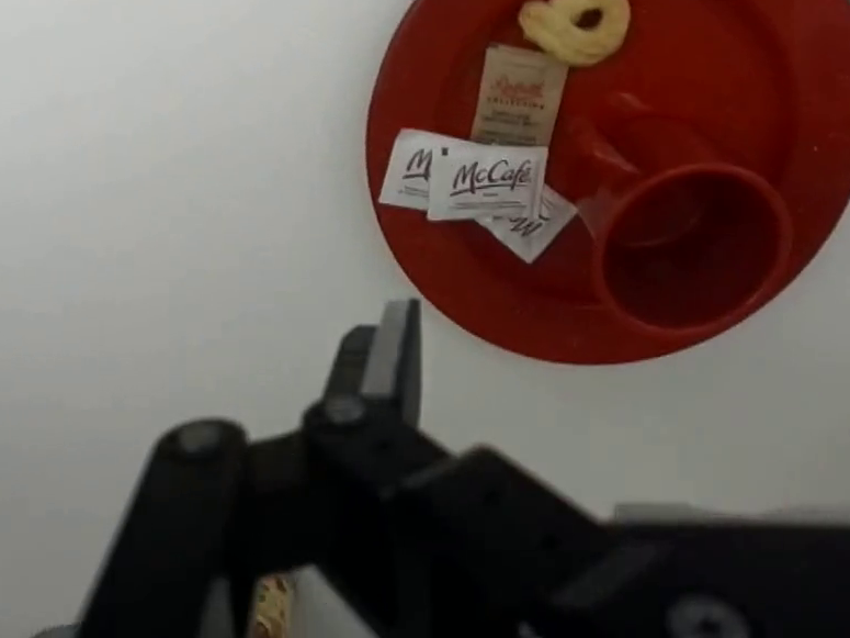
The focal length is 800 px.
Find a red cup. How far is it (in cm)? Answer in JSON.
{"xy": [688, 231], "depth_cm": 45.3}
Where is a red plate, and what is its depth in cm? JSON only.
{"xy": [726, 35], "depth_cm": 40.4}
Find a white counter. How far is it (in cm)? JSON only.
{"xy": [113, 121], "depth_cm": 40.8}
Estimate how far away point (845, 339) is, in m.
0.495
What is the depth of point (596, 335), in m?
0.475
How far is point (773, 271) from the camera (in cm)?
37.7
